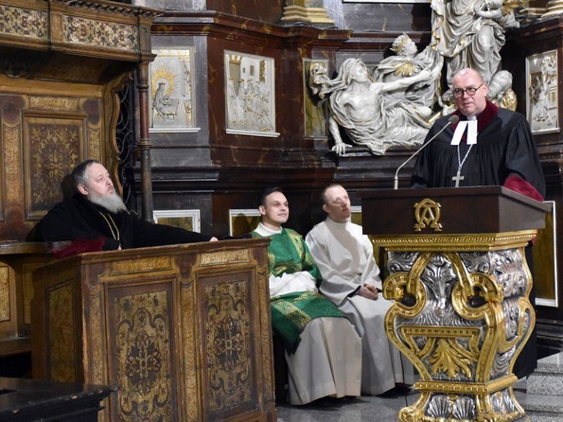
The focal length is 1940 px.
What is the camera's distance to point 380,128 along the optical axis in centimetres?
1501

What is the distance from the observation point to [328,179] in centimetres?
1470

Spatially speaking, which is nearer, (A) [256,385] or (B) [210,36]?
(A) [256,385]

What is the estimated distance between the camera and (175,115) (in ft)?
45.2

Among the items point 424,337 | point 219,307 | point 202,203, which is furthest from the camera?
point 202,203

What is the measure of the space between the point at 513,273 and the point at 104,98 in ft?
16.2

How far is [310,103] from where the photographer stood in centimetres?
1502

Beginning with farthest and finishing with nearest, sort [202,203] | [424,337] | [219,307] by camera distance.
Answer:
[202,203] > [219,307] > [424,337]

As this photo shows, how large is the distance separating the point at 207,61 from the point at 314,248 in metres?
1.59

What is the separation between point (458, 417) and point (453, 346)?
0.30 meters

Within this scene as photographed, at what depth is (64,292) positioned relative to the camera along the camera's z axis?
30.1ft

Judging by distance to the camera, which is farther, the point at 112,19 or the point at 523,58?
the point at 523,58

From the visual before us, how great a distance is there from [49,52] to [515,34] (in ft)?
15.4

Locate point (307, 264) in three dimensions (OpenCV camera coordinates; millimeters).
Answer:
(173, 362, 13126)

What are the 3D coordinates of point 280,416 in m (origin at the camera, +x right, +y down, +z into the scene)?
(-0.01, 1.23, 11.53)

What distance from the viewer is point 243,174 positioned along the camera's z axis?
46.3ft

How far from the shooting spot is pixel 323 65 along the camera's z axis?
15105 mm

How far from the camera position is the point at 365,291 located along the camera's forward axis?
13.0 metres

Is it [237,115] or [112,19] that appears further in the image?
[237,115]

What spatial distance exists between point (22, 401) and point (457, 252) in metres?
3.64

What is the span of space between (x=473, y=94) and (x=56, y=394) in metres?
5.13

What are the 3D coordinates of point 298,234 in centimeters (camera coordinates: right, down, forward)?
(12, 16, 1336)

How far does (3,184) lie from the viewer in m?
11.7
